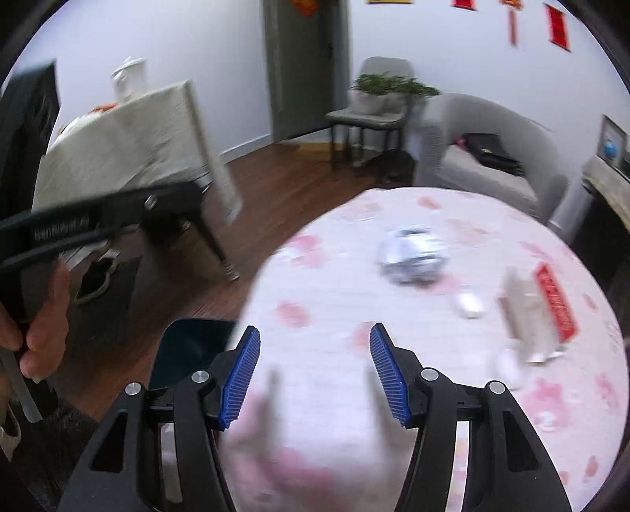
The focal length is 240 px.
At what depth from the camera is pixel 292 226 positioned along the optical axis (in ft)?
3.741

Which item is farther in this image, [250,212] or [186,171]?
[250,212]

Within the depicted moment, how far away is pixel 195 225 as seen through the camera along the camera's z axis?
0.722 metres

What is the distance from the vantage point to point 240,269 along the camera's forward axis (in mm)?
957

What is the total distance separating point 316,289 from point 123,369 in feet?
2.952

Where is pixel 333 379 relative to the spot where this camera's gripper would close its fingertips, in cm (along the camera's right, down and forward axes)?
(1.1, 3.8, 1.6)

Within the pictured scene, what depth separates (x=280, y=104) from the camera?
1.937m

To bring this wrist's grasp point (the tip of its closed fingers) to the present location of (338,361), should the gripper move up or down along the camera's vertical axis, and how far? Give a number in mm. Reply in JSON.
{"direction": "down", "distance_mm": 28}

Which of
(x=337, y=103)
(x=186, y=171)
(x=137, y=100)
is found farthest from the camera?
(x=337, y=103)

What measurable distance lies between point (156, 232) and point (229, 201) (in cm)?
74.8

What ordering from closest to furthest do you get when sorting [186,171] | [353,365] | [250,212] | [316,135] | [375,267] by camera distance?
[353,365] < [375,267] < [186,171] < [250,212] < [316,135]

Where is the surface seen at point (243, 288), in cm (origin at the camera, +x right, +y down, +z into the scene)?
(-26.5, 8.6, 88.6)

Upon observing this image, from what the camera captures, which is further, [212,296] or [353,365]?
[212,296]

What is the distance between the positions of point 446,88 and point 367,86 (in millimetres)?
549

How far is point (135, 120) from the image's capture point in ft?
1.155

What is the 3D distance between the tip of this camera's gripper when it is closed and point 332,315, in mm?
54

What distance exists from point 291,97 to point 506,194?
212.3cm

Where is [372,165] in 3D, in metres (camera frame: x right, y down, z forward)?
(0.429, -0.735, 1.635)

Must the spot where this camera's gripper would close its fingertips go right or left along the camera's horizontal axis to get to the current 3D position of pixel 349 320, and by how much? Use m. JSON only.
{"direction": "right", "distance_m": 0.025}

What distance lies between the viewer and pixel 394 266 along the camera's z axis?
7.70 inches

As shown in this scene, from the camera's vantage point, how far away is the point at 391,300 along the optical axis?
0.188 meters

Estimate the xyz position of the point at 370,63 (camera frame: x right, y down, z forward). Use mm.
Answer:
(367, -1321, 1138)

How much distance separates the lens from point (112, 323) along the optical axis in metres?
0.761

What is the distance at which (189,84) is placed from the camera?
40.2 centimetres

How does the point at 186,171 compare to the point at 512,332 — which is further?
the point at 186,171

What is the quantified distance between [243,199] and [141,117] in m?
1.011

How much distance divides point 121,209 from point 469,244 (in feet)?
0.990
